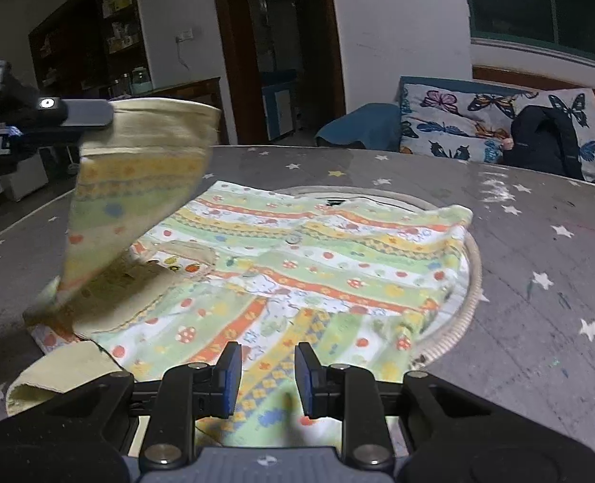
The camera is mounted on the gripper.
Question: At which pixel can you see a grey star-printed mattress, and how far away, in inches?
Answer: (553, 268), 11.7 inches

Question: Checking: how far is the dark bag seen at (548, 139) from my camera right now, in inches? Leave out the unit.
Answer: 46.4

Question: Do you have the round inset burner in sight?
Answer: no

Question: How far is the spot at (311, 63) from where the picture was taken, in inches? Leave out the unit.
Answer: 156.4

